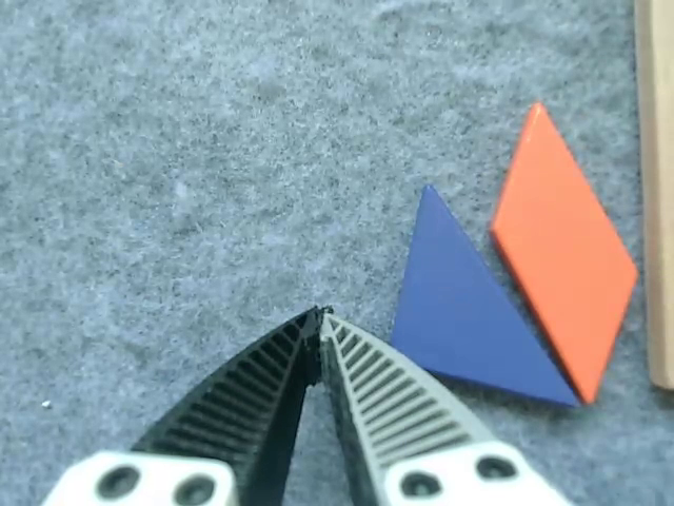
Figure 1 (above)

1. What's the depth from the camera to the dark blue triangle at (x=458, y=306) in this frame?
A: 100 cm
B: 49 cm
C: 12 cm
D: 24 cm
C: 12 cm
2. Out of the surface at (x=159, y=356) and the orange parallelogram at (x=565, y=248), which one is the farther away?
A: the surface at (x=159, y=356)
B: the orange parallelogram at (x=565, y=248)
A: the surface at (x=159, y=356)
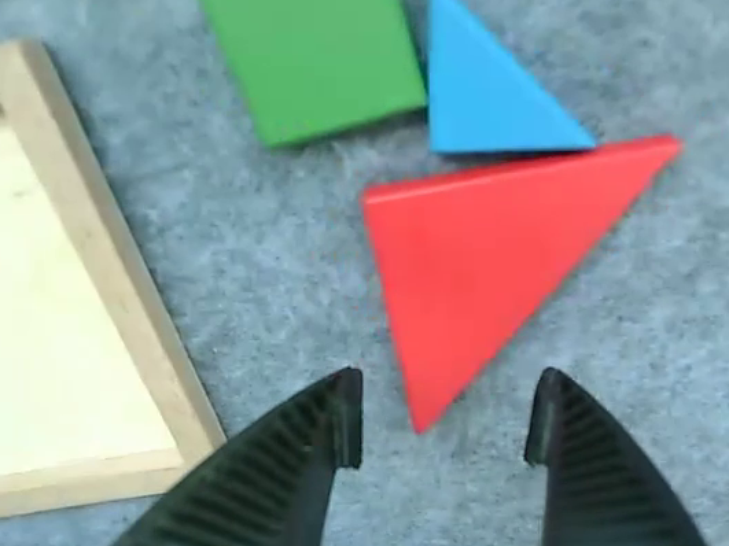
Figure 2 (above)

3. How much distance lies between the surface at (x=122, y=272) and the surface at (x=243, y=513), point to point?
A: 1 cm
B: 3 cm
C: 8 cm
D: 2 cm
C: 8 cm
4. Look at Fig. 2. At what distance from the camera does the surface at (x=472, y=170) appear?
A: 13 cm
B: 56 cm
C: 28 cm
A: 13 cm
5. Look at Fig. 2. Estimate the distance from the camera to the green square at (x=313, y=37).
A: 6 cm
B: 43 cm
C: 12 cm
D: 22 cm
C: 12 cm
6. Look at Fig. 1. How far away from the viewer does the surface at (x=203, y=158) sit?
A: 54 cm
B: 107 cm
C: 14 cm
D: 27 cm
C: 14 cm
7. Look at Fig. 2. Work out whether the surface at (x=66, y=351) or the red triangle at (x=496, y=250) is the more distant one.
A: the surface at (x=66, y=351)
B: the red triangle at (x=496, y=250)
A: the surface at (x=66, y=351)
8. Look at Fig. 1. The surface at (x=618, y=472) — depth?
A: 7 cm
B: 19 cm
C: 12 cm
C: 12 cm
